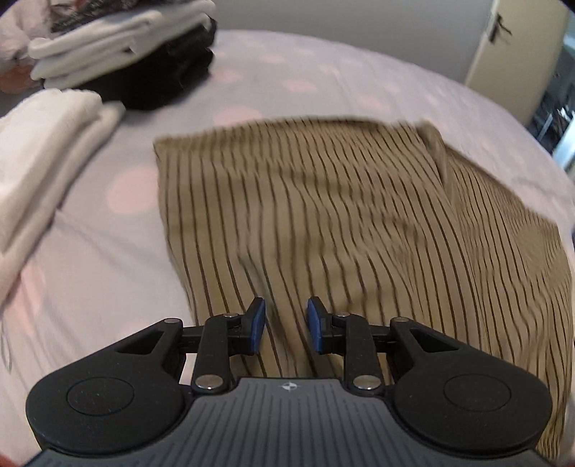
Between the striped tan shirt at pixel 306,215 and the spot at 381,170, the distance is 5 in.
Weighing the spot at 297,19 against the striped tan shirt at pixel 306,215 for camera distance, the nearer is the striped tan shirt at pixel 306,215.
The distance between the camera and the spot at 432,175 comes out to 11 in.
